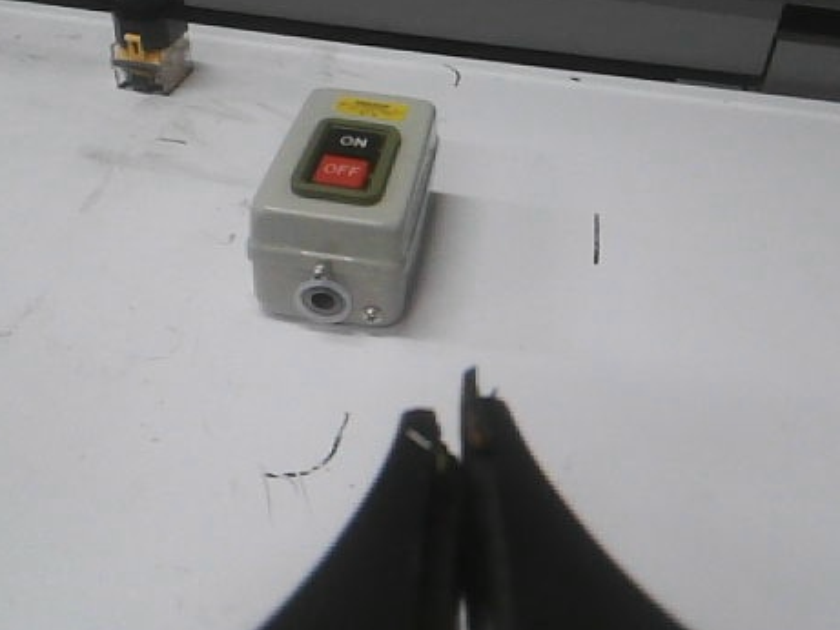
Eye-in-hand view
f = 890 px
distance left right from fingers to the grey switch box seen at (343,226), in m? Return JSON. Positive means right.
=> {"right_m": -0.038}
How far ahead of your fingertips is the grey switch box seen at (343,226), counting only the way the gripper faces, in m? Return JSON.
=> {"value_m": 0.193}
